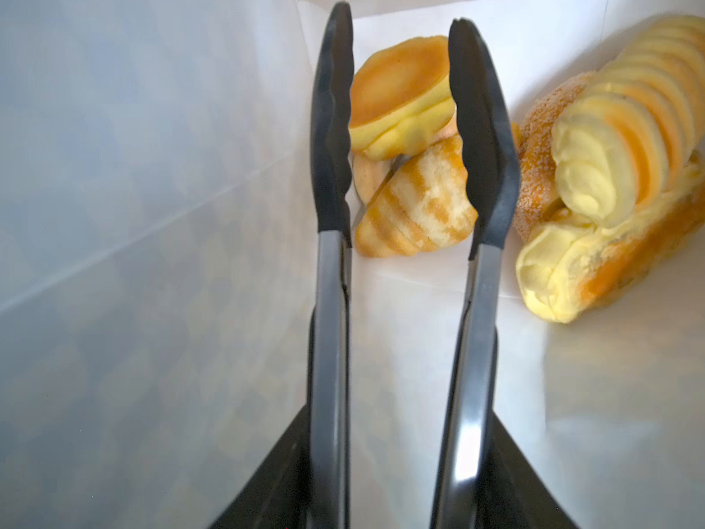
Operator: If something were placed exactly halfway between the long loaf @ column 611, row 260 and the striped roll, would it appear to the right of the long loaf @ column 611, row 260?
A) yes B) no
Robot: B
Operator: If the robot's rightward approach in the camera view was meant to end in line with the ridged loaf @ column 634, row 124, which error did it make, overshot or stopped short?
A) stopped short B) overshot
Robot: A
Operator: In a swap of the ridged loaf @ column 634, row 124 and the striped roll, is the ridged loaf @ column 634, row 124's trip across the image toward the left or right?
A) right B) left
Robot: B
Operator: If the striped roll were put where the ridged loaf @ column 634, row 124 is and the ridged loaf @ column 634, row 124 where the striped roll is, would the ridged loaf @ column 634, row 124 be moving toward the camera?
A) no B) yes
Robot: A
